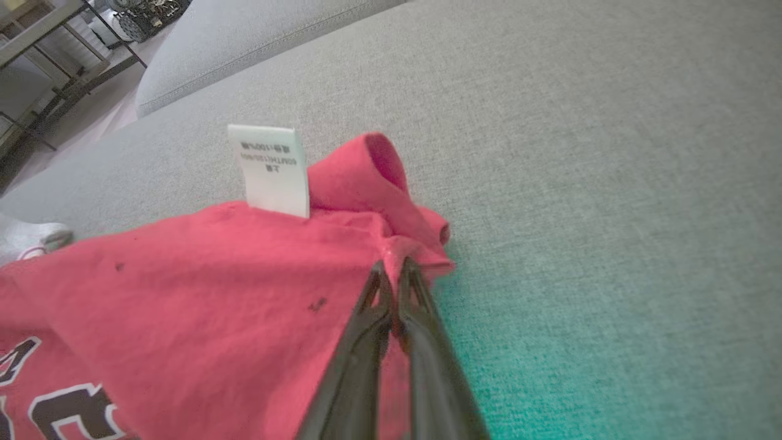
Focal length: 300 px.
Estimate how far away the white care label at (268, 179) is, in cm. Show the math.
Actual size ≈ 3.1 cm
Edge pixels: (266, 126), (270, 210)
Size in the image = √((270 − 266)² + (210 − 126)²) = 84 px
Distance = focal length × actual size / size in the image = 300 × 3.1 / 84 = 11.1 cm
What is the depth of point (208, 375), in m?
0.10
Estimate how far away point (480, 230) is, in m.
0.13
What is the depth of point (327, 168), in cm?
10.3
